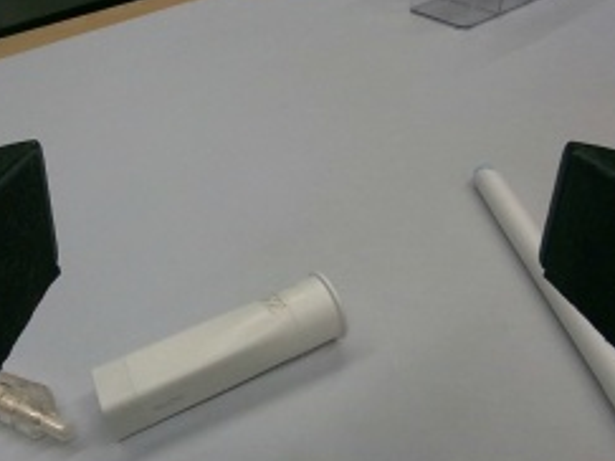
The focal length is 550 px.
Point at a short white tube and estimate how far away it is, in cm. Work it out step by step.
Position in the image: (203, 360)
Edge pixels: (102, 405), (338, 305)
Span in pixels = sqrt((338 - 102)^2 + (405 - 305)^2) = 256 px
True span ≈ 8.6 cm
Depth = focal length * true span / span in pixels = 550 * 8.6 / 256 = 18.5 cm
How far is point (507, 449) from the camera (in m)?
0.174
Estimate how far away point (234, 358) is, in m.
0.188
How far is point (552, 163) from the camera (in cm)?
29.0
